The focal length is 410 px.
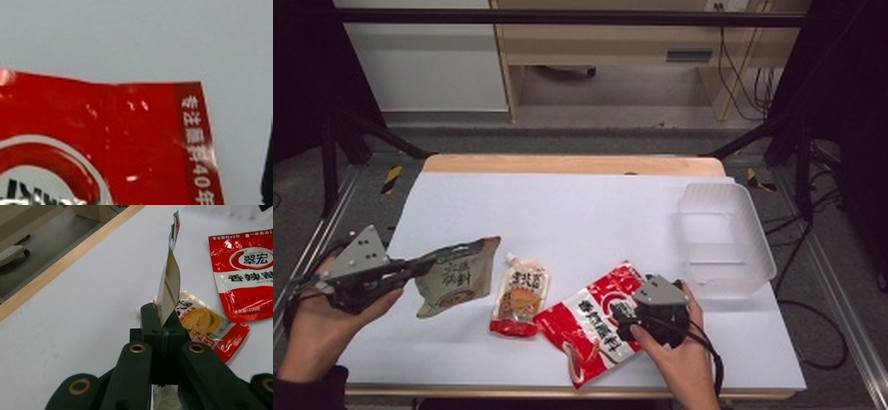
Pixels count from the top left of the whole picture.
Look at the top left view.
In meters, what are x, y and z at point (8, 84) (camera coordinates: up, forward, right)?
(0.008, 0.187, -0.060)

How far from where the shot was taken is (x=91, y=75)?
8.22 inches

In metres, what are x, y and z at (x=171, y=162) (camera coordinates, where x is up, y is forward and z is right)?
(-0.025, 0.180, 0.014)

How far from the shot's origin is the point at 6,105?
0.18 meters

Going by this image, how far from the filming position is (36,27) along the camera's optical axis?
21.7 cm

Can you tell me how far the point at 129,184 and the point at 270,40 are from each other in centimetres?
15.0

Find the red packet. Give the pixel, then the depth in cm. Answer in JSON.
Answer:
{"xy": [46, 187], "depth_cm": 16.1}

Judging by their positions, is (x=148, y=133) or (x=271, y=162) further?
(x=148, y=133)

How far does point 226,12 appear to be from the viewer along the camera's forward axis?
27.6 centimetres

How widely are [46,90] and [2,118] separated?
0.086ft

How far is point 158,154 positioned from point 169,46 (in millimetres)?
80

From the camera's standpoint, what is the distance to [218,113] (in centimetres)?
22.1

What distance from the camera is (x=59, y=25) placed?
0.733ft

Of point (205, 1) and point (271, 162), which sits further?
point (205, 1)

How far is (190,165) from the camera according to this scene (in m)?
0.18

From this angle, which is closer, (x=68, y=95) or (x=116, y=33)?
(x=68, y=95)

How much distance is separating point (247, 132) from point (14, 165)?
11.8cm

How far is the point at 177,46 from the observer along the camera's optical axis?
24.2 centimetres
